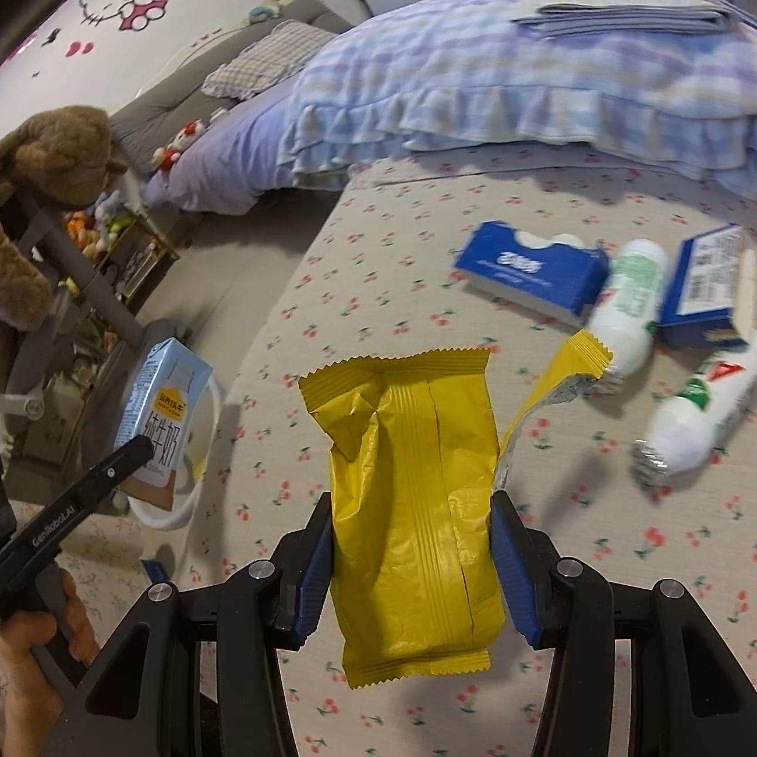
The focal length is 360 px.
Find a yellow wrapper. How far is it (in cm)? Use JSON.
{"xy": [410, 427], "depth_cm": 11.8}
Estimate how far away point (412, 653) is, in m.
0.094
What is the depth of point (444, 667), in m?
0.098
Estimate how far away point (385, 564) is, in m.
0.103
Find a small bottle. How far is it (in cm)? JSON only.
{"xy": [623, 316], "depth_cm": 16.7}
